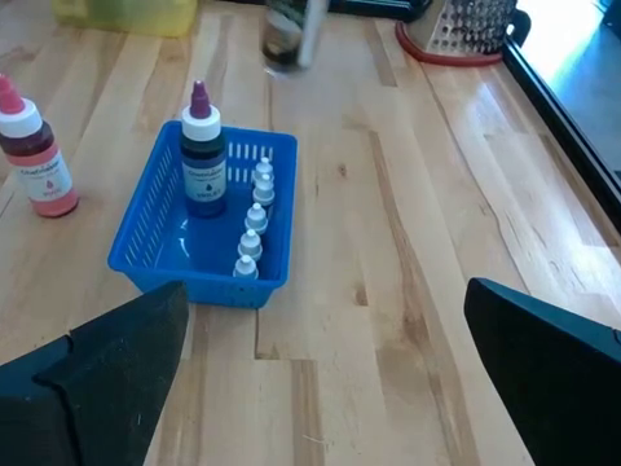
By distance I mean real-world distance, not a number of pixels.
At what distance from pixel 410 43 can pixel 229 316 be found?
0.497 metres

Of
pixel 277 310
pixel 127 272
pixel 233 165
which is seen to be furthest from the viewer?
pixel 233 165

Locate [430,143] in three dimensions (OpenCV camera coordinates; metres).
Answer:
(0.134, -0.101, 0.480)

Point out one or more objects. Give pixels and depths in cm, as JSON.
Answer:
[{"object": "white cap", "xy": [201, 127], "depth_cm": 29.3}]

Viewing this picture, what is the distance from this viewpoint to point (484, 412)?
0.959 feet

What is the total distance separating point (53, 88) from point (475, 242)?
0.466 metres

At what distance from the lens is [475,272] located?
1.215ft

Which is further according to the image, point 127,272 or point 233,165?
point 233,165

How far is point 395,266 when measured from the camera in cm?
36.2

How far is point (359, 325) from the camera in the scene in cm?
32.1

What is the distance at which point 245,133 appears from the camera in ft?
1.171

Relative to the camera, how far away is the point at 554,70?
2529mm

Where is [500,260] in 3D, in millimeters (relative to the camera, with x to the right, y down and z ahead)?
(170, 25, 383)

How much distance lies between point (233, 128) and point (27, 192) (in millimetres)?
168

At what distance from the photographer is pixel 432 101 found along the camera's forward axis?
53.7cm

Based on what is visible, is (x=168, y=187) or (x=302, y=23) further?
(x=302, y=23)

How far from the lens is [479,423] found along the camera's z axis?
11.28 inches

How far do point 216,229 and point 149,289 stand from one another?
0.091 meters
